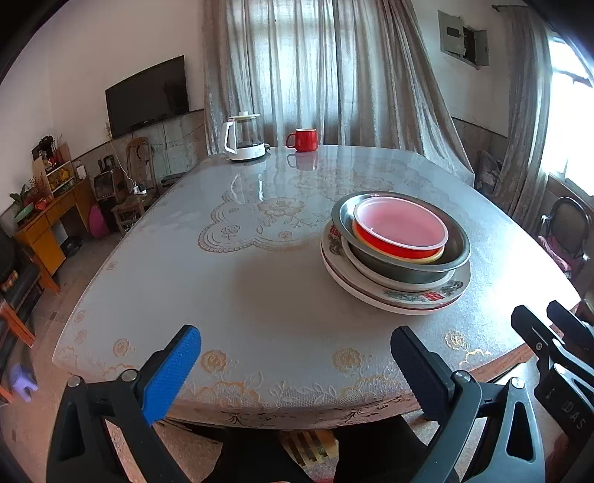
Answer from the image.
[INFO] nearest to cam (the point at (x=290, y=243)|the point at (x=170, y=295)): the point at (x=170, y=295)
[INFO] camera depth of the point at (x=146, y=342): 204 mm
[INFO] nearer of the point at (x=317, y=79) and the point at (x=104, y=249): the point at (x=317, y=79)
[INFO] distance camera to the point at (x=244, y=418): 173 mm
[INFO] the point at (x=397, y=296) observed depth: 196 mm
